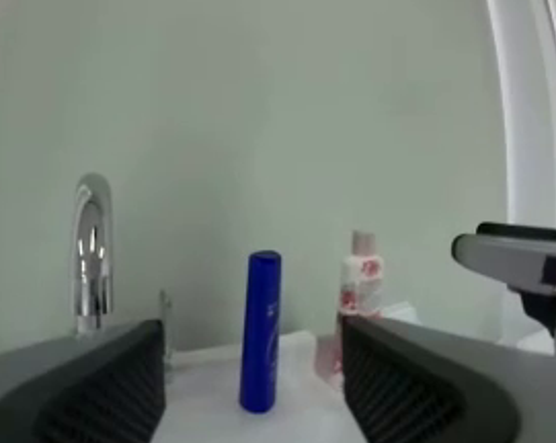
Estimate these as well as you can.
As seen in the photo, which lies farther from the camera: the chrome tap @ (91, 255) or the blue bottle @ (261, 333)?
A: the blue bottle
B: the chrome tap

A

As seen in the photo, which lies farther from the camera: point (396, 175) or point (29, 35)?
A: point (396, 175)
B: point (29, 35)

A

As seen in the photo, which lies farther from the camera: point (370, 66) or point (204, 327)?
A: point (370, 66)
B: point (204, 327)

A

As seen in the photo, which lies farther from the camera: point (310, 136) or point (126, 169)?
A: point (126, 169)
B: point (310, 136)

B

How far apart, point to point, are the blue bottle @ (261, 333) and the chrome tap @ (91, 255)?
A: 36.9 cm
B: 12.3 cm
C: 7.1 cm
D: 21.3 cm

D

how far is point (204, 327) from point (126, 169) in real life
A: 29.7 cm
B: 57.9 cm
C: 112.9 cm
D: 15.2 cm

A

